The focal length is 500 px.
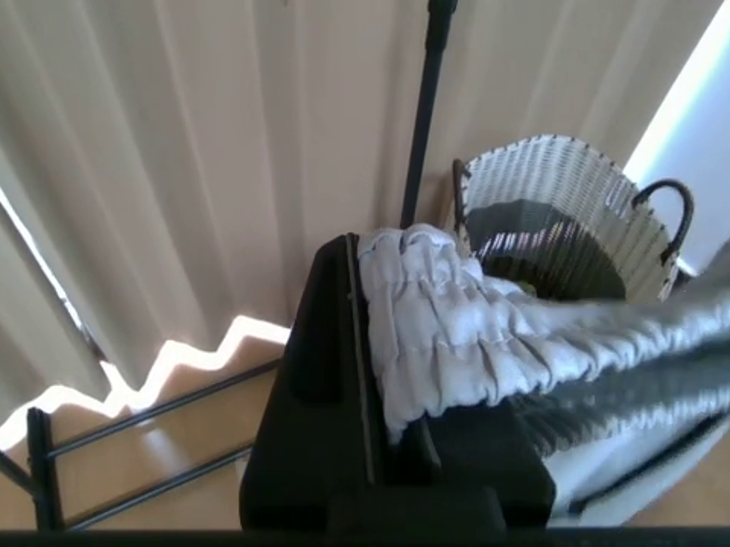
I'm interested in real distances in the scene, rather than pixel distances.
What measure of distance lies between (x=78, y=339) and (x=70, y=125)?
417 mm

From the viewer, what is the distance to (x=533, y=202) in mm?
1125

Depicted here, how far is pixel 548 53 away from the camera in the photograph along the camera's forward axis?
962 millimetres

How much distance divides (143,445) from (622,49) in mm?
1277

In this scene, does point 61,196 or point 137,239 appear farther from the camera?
point 137,239

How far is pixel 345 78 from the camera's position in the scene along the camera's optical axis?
2.700ft

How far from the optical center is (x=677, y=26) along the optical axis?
1.072m

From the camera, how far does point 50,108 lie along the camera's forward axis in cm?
64.1

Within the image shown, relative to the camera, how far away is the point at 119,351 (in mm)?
958

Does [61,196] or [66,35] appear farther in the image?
[61,196]

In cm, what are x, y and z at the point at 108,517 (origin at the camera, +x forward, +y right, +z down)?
(89.8, -48.2, 45.9)

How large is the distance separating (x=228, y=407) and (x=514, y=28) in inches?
36.53

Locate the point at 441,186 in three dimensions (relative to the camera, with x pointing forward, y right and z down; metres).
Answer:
(1.084, 0.161, -0.188)

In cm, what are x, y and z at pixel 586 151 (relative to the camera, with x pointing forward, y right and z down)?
(101.9, 43.6, -24.4)

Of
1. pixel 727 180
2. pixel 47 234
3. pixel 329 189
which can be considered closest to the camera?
pixel 47 234

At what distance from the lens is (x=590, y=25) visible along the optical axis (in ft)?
3.147

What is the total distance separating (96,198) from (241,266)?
0.327m

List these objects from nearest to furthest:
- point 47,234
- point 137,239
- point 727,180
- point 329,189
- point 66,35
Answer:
point 66,35, point 47,234, point 137,239, point 329,189, point 727,180

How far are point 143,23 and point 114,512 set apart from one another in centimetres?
84.7

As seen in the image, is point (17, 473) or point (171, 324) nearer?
point (17, 473)

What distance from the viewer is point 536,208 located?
1.131 metres

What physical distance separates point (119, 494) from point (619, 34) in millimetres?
1336

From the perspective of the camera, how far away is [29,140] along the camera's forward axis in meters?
0.640
